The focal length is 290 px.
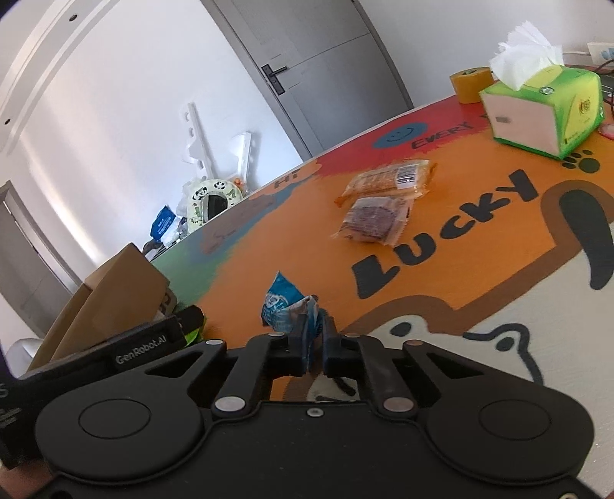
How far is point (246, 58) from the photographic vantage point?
1.475 meters

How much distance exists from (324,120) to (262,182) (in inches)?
23.50

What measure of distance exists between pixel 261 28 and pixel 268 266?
182.1 cm

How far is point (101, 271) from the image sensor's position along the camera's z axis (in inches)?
12.49

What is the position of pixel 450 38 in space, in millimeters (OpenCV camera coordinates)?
(541, -865, 810)

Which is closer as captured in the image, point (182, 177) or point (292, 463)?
point (292, 463)

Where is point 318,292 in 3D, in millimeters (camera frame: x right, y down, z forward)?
(2, 29, 219)

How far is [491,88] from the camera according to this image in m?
0.207

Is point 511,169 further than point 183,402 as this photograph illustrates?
Yes

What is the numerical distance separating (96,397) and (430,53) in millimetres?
1517

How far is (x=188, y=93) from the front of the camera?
5.085ft

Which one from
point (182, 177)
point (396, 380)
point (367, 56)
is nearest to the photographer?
point (396, 380)

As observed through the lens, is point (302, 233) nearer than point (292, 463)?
No

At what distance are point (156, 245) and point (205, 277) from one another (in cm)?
197.2

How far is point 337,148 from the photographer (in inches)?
19.99

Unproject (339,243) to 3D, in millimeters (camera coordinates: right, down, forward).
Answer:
(22, -9, 257)

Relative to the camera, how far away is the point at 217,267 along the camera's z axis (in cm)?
36.3

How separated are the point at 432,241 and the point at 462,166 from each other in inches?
4.42

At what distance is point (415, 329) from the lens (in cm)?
14.9

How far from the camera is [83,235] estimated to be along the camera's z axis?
6.584 ft

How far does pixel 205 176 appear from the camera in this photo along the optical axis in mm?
1752

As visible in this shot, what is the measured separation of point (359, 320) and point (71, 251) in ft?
9.832

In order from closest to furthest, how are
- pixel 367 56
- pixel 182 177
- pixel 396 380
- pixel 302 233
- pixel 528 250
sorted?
pixel 396 380
pixel 528 250
pixel 302 233
pixel 367 56
pixel 182 177
